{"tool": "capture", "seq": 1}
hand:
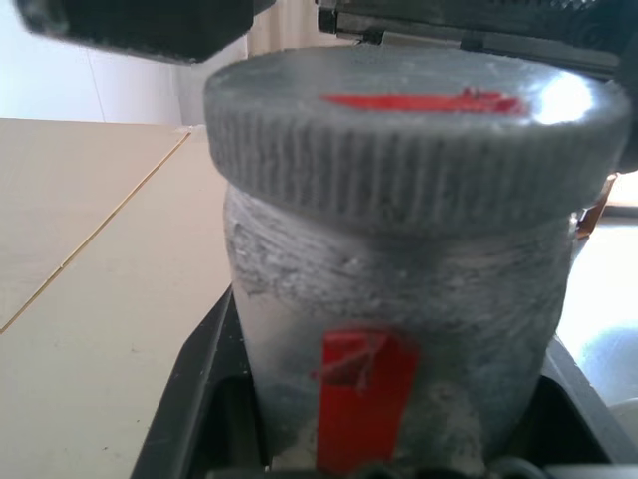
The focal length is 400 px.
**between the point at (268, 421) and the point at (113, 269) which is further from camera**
The point at (113, 269).

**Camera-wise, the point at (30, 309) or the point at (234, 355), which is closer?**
The point at (234, 355).

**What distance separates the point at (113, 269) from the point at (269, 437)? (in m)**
0.308 m.

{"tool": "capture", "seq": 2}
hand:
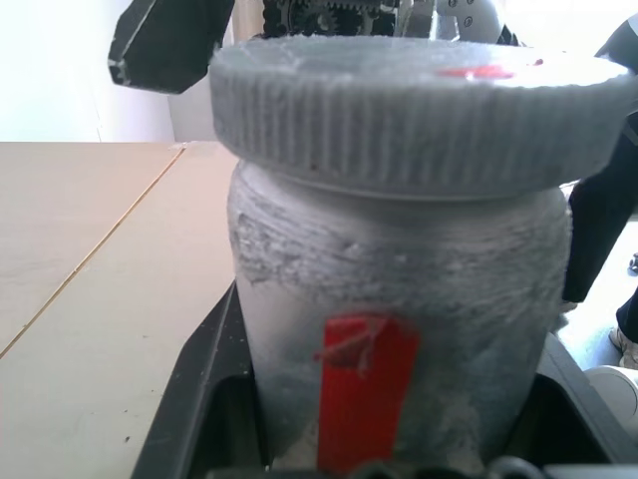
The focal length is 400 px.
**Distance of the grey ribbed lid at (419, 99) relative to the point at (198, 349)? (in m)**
0.050 m.

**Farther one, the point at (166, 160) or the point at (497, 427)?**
The point at (166, 160).

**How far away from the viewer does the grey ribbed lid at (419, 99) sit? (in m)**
0.047 m.

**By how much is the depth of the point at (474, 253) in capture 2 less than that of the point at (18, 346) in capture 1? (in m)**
0.193 m.

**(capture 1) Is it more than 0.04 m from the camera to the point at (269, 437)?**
Yes.

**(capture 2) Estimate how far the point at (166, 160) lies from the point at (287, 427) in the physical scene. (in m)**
0.633 m.

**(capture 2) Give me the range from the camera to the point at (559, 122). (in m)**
0.049 m.

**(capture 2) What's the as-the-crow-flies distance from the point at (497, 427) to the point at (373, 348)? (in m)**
0.025 m.

